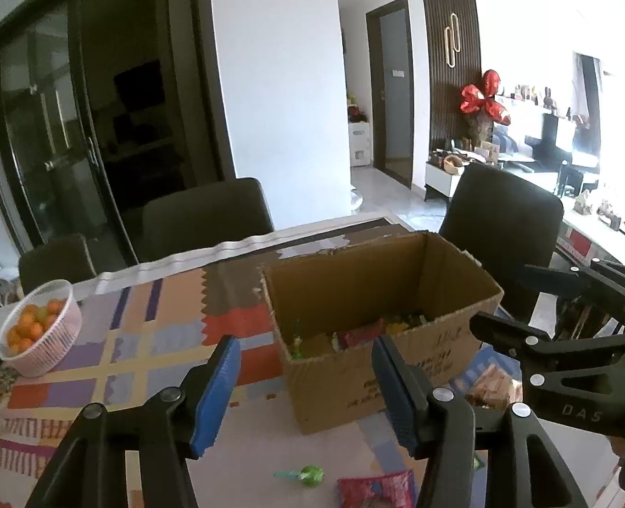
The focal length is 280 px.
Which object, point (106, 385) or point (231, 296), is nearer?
point (106, 385)

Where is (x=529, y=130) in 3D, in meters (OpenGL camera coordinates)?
(2.694, 1.573, -2.476)

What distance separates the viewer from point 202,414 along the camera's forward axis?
7.3 cm

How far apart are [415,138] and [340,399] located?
2.75 meters

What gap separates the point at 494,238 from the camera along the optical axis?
2.289ft

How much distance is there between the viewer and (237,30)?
3.092ft

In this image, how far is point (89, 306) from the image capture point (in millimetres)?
493

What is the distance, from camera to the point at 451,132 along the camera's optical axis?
2263mm

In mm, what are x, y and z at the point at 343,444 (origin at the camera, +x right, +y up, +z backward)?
(36, -215, -266)

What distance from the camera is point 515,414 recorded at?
0.195 ft

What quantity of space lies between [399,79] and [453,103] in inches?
39.30

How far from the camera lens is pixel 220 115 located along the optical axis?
113.6 cm

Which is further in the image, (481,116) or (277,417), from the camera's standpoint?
(481,116)

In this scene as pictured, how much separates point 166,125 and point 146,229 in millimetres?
950

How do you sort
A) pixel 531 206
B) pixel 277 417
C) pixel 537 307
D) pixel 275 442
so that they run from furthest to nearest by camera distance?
pixel 537 307, pixel 531 206, pixel 277 417, pixel 275 442

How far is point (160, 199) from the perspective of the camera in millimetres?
708

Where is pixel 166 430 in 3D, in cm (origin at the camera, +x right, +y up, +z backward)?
(-4.2, -5.0, -6.1)

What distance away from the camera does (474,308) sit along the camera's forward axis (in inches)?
9.00

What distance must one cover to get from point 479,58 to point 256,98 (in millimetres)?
2308

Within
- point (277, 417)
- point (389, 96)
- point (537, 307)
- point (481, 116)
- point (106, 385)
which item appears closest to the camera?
point (277, 417)

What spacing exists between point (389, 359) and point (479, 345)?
0.851 feet

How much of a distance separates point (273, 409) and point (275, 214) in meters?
1.25
